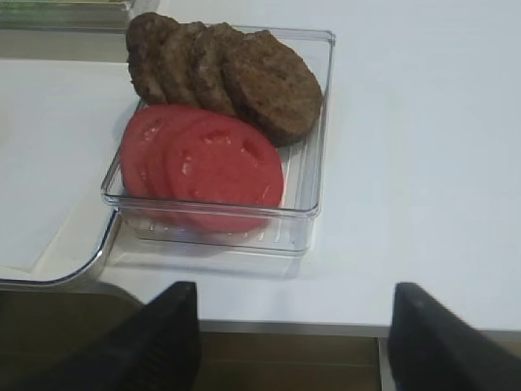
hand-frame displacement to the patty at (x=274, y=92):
left 1.6 centimeters; up 2.5 centimeters; forward 26.2 centimeters
